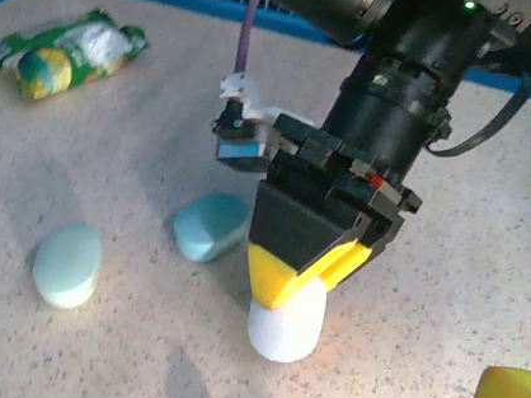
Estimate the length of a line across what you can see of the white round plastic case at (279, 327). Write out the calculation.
Physical size ≈ 4.7 cm
Edges: (249, 337), (324, 314)
Size in the image = √((324 − 249)² + (337 − 314)²) = 78 px
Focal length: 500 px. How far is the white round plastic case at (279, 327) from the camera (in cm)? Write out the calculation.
Distance from the camera = focal length × physical size ÷ size in the image = 500 × 4.7 ÷ 78 = 30.1 cm
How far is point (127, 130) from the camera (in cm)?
46.5
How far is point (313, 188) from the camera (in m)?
0.27
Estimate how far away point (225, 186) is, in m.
0.42
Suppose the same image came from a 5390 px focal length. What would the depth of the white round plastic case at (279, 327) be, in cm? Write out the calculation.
Distance from the camera = focal length × physical size ÷ size in the image = 5390 × 4.7 ÷ 78 = 324.8 cm
